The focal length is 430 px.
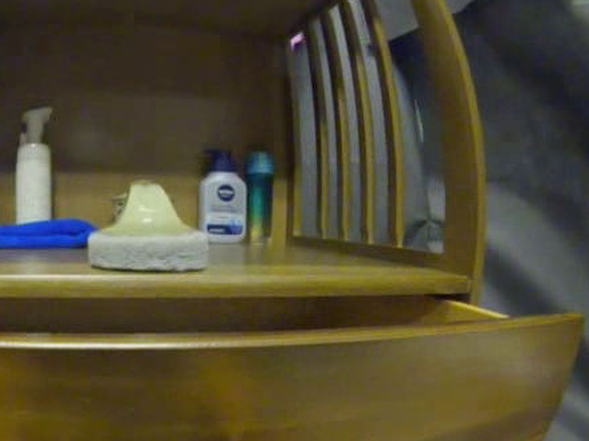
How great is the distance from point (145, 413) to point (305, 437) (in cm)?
6.5

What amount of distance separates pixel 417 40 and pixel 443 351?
110.4 cm

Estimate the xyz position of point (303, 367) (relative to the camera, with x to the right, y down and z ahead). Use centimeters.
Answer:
(0.6, 5.8, 14.6)

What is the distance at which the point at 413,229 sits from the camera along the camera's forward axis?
40.06 inches

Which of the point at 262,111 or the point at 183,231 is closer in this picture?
the point at 183,231

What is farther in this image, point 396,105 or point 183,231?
point 396,105

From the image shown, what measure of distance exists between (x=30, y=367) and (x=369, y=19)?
48.3 cm

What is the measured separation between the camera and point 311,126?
0.594 meters

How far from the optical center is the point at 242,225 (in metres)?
0.573

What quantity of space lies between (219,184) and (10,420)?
47.4cm

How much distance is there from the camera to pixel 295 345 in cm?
14.4

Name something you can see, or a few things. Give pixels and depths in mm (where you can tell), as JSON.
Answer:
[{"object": "countertop", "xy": [328, 271]}, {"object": "pulled-out drawer", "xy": [99, 402], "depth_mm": 115}, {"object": "brush", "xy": [148, 231], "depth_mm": 244}, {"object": "blue cloth", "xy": [28, 233], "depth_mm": 361}]

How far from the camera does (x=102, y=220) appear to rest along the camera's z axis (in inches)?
20.67

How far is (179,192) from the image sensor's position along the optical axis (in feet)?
1.878

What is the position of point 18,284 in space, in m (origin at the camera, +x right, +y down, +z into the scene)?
(-0.143, 0.037, 0.191)

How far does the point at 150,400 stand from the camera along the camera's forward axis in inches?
4.83

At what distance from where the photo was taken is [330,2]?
0.502 meters

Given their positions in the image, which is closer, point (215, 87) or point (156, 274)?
point (156, 274)
